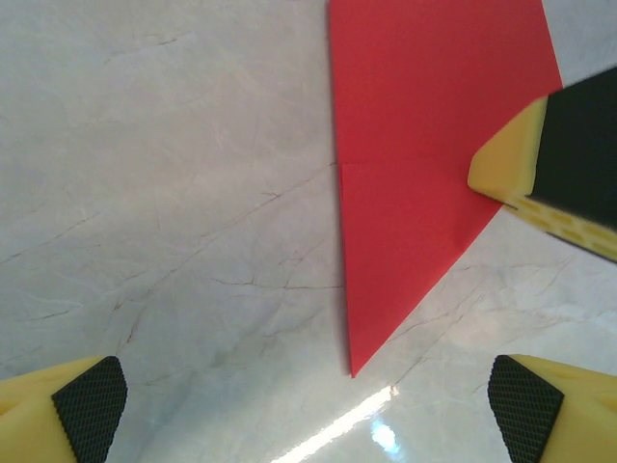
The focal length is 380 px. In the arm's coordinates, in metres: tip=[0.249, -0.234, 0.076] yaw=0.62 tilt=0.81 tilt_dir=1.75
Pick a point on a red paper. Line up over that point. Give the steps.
Red paper: pixel (431, 74)
Where the gripper would land: (241, 361)
Gap right in the picture ~ 0.089 m
Gap up in the picture ~ 0.140 m
Picture right, in the arm's axes = (cos(yaw), sin(yaw)) = (cos(0.62), sin(0.62)) = (0.814, 0.581)
Picture up, in the arm's axes = (-sin(yaw), cos(yaw)) = (-0.581, 0.814)
Move = gap right * picture right + gap up * picture up = 0.089 * (0.814, 0.581) + 0.140 * (-0.581, 0.814) = (-0.009, 0.166) m
Target = tip + move = (0.249, -0.234) + (-0.009, 0.166) = (0.240, -0.068) m
Distance to move = sqrt((-0.009)**2 + 0.166**2) = 0.166 m
Lined up already (within 0.02 m)? 0.166 >= 0.02, so no
